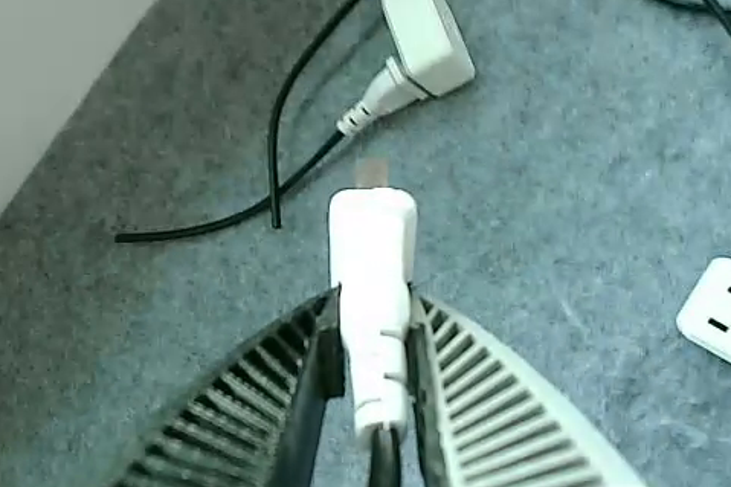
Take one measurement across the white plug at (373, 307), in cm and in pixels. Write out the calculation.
Real span ≈ 4.3 cm
Endpoints: (373, 188), (373, 425)
Apparent span = 425 − 188 = 237 px
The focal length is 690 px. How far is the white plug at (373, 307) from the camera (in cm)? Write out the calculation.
Distance from the camera = focal length × real span ÷ apparent span = 690 × 4.3 ÷ 237 = 12.5 cm
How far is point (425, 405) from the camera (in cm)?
10.1
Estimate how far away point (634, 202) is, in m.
0.258
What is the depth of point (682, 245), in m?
0.250
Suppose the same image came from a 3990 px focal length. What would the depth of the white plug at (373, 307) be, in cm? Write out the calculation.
Distance from the camera = focal length × real span ÷ apparent span = 3990 × 4.3 ÷ 237 = 72.4 cm
